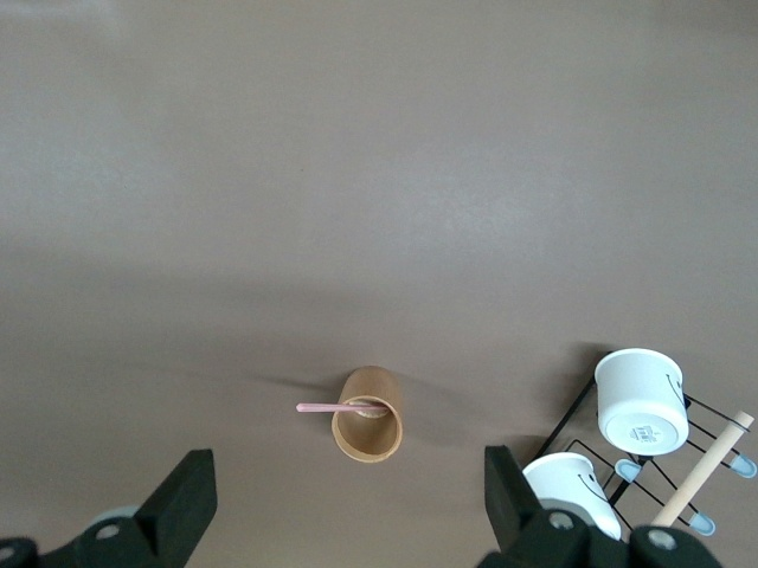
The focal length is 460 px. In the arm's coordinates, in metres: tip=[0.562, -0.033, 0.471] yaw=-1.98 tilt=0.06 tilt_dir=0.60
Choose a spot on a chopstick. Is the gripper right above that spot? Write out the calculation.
Chopstick: at (338, 407)
Spot straight below the gripper: (387, 299)
Offset right in the picture ≈ -0.051 m
Offset up in the picture ≈ -0.103 m
Picture right, in the arm's axes = (cos(yaw), sin(yaw)) = (cos(-1.98), sin(-1.98)) = (-0.398, -0.917)
Picture up, in the arm's axes = (-sin(yaw), cos(yaw)) = (0.917, -0.398)
Move = offset right × picture right + offset up × picture up = -0.051 × (-0.398, -0.917) + (-0.103) × (0.917, -0.398) = (-0.074, 0.088) m
Goal = tip + move = (0.562, -0.033) + (-0.074, 0.088) = (0.488, 0.055) m
Length of the move = √((-0.074)² + 0.088²) = 0.115 m
Lined up (within 0.02 m)? 0.115 ≥ 0.02, so no
